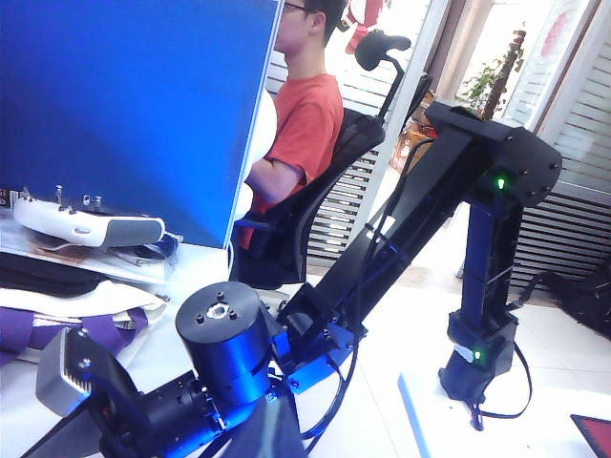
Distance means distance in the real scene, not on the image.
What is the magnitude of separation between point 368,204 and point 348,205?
0.111 metres

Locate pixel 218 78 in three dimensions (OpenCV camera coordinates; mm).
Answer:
(-152, -242, 693)

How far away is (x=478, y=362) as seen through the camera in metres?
0.576

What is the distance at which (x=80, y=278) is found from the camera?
563mm

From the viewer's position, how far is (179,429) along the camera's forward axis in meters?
0.323

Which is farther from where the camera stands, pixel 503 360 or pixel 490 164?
pixel 503 360

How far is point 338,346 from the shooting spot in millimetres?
369

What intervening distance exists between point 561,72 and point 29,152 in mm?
2742

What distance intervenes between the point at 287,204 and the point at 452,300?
5.199 feet

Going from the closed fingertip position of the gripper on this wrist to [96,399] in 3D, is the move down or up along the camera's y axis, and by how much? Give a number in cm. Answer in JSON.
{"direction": "down", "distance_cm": 8.1}

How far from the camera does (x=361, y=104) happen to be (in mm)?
2079

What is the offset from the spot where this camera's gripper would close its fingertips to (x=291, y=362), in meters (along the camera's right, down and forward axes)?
(-0.009, 0.073, 0.271)

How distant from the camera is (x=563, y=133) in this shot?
2590mm

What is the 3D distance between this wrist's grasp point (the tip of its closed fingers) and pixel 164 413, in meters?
0.268

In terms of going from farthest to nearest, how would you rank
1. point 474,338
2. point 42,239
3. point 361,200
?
1. point 361,200
2. point 42,239
3. point 474,338

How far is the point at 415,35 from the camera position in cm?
201.3

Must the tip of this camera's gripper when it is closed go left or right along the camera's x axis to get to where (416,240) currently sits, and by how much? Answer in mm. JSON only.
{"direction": "right", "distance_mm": 102}

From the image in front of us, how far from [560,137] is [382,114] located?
1621 millimetres

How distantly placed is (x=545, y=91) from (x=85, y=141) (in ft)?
8.660

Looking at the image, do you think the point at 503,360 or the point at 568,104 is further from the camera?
the point at 568,104

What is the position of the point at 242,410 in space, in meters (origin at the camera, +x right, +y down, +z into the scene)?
(-0.055, 0.140, 0.336)

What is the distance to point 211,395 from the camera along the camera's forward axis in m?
0.333

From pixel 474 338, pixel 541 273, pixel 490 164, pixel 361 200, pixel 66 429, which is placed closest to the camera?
pixel 66 429

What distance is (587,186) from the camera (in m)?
2.794

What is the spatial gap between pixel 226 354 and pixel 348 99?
1903mm

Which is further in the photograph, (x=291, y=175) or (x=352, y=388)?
(x=352, y=388)

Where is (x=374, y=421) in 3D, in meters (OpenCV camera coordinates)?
(0.220, 0.689, 1.568)
